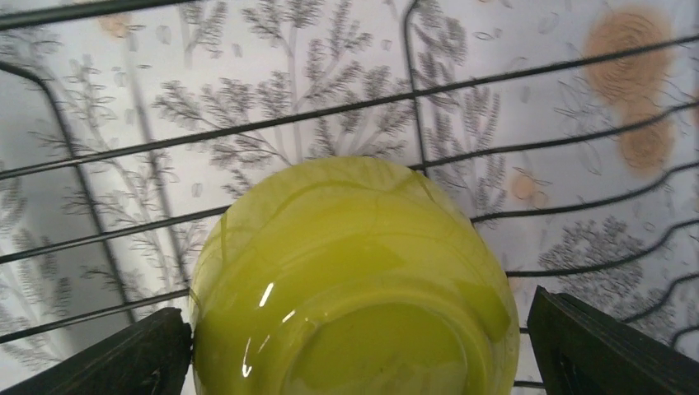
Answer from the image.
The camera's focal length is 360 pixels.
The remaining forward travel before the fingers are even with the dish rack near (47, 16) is 7.0 cm.
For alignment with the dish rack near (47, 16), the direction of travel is left.
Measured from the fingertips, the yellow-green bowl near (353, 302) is 2.2 cm away.
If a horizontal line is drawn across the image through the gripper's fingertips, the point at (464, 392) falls below it.
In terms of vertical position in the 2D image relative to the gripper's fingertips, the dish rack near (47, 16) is further up.
